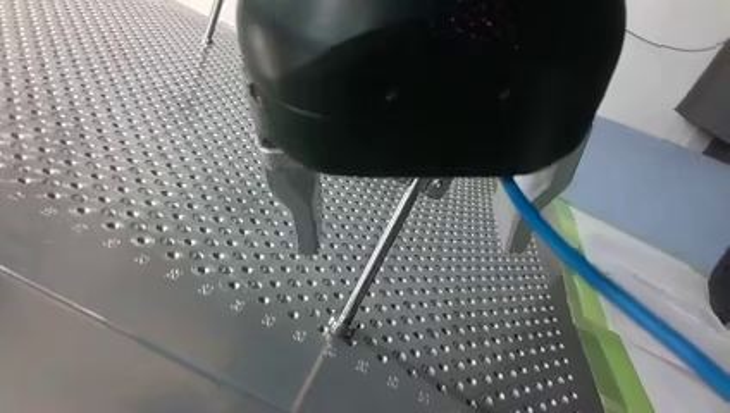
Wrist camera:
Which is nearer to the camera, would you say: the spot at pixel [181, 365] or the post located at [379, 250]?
spot at pixel [181, 365]
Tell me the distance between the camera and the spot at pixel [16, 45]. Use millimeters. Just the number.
469
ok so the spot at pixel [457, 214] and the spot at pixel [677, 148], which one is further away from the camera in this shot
spot at pixel [677, 148]
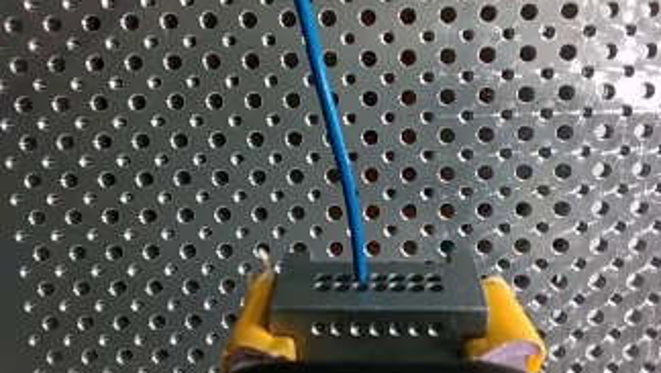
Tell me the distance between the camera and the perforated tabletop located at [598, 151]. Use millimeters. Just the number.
312
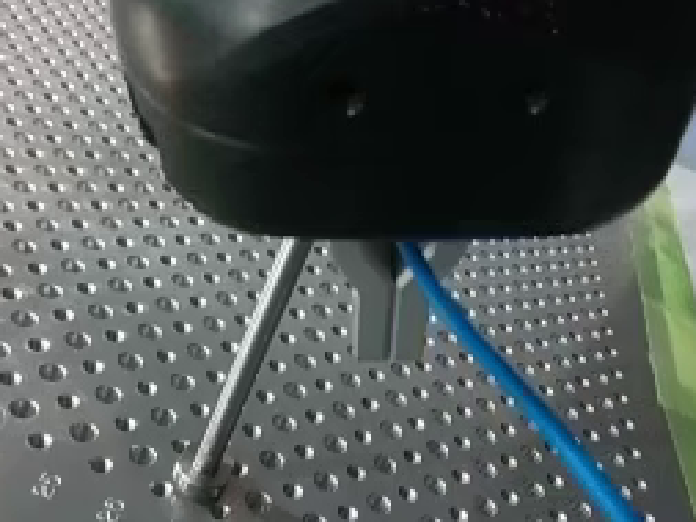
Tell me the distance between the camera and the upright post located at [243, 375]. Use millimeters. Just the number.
238
